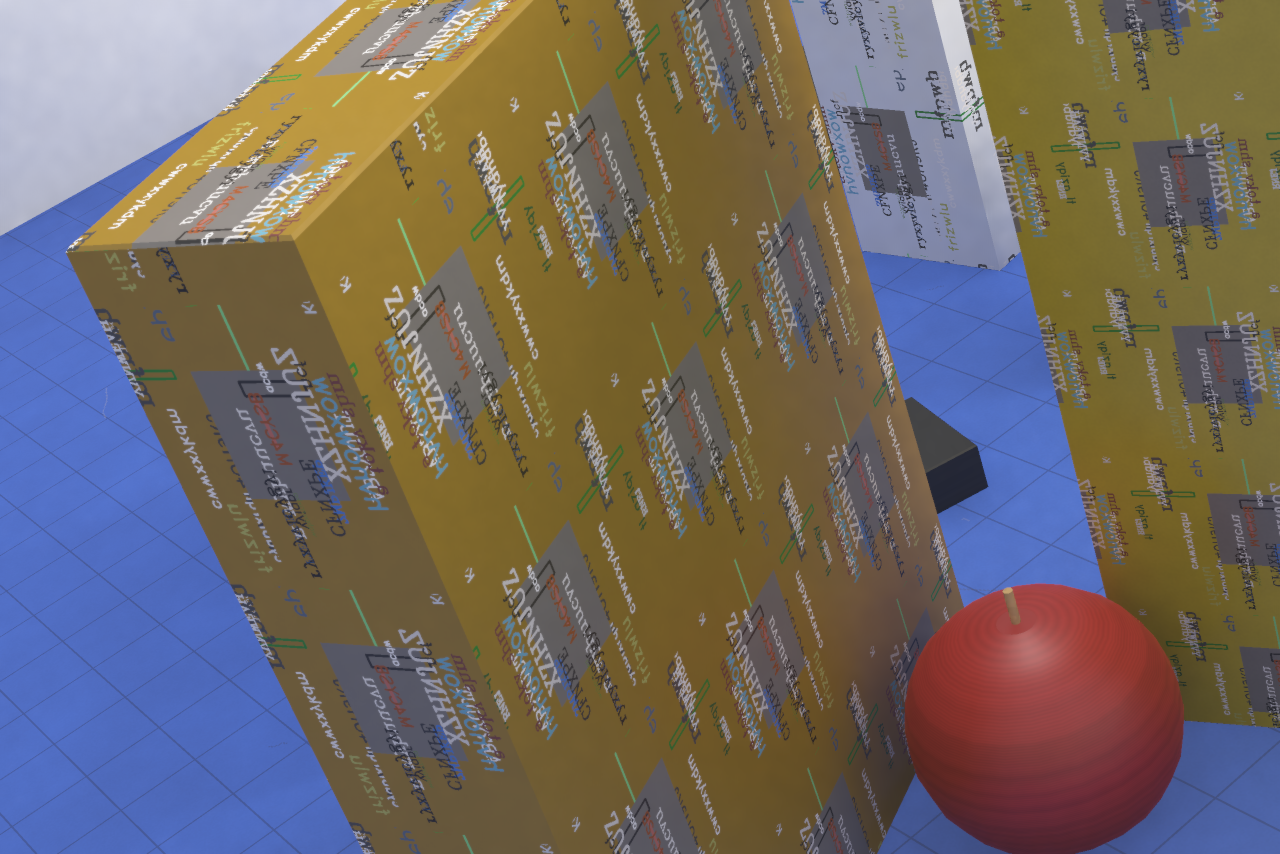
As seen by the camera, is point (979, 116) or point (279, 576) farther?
point (979, 116)

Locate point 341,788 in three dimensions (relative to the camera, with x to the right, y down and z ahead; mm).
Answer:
(-66, 80, 496)

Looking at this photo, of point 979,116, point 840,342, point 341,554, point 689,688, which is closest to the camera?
point 341,554

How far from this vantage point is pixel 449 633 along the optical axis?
0.447m

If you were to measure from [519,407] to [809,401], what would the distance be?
0.134m

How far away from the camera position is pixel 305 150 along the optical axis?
0.432 m

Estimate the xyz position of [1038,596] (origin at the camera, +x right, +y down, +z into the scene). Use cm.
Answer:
(10.3, 4.4, 58.1)

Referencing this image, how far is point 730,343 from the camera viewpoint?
54.0cm

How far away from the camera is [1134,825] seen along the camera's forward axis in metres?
0.575

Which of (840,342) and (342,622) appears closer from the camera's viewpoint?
(342,622)

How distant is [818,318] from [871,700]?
0.352ft

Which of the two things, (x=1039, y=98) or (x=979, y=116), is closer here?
(x=1039, y=98)

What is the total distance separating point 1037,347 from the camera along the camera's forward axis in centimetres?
80.4

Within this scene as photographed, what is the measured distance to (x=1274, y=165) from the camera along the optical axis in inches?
19.97

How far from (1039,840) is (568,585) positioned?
0.162 metres

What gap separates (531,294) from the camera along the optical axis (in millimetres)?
466

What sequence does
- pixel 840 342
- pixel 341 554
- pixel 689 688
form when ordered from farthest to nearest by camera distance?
pixel 840 342 > pixel 689 688 > pixel 341 554

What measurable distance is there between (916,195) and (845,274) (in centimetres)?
27.6

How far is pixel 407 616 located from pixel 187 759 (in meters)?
0.326

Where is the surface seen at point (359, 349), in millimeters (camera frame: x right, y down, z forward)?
(-52, -14, 416)

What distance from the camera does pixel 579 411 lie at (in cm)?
48.2

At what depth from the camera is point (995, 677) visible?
22.14 inches

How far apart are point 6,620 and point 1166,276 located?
0.505m
